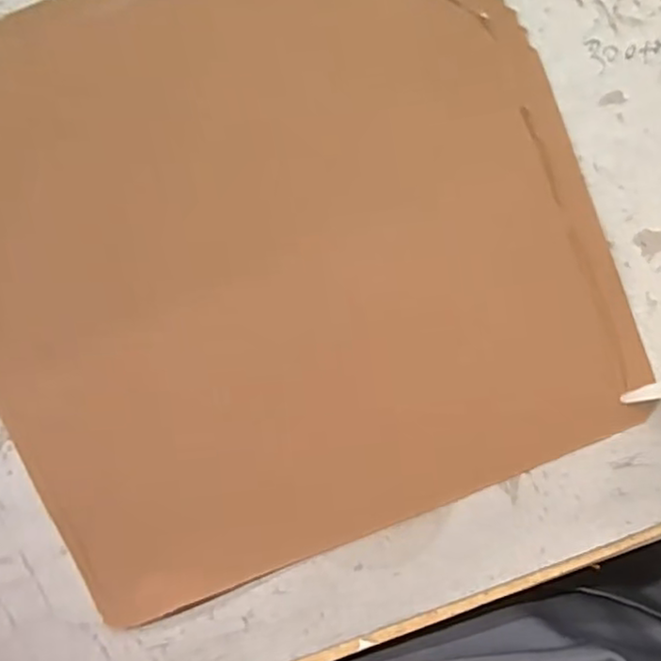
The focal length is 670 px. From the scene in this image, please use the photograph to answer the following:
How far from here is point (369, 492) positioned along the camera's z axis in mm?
253

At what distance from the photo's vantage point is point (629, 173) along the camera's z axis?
24.0 centimetres

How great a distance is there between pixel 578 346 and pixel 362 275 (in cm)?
8.6

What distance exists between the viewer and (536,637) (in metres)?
0.256

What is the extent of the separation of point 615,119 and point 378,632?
217 mm

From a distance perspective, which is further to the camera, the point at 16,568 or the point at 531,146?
the point at 16,568

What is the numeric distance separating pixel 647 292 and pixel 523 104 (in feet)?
0.272

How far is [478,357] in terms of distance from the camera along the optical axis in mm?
253

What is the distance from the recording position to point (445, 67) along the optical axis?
0.817 feet

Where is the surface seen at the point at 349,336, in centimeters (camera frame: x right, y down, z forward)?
(0.9, 0.3, 25.7)

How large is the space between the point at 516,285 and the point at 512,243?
1.6cm

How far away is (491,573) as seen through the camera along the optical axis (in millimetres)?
252

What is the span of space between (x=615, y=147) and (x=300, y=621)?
22.0 cm

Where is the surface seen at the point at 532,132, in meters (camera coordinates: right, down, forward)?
(0.076, -0.071, 0.245)

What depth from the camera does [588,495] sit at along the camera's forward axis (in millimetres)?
245

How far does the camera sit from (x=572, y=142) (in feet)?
0.795

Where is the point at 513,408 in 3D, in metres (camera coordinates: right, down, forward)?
(0.072, 0.031, 0.251)

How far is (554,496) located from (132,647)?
7.15 inches

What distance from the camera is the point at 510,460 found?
25.0 cm

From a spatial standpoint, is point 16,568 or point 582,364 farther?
point 16,568
